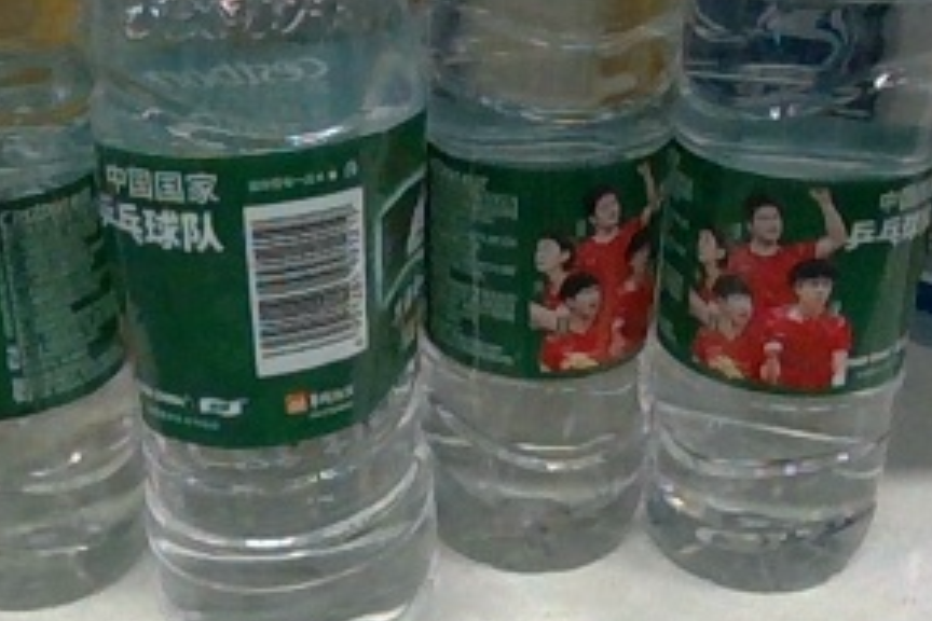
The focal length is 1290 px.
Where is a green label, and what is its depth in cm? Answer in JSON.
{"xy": [270, 263], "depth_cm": 21.3}
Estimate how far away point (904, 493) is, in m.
0.375
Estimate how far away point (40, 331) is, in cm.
29.7
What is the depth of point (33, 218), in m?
0.284
